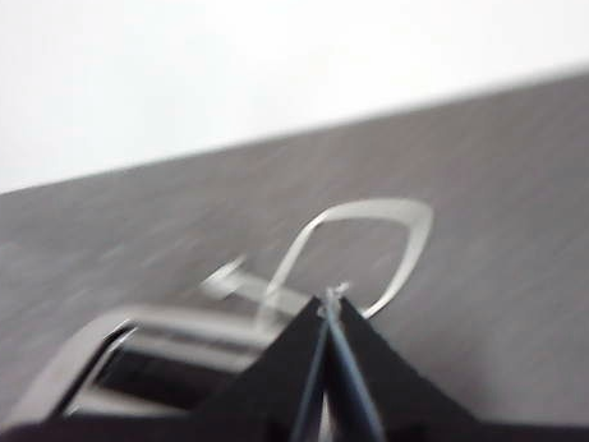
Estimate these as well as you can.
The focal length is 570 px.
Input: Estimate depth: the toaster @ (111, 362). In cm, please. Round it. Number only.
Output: 43
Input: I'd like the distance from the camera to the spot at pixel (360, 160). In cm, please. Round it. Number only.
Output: 78
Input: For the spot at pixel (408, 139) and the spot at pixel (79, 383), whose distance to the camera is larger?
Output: spot at pixel (408, 139)
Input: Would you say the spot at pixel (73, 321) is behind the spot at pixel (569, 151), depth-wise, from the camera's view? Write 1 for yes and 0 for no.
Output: 1
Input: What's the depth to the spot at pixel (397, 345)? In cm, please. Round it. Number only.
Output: 56
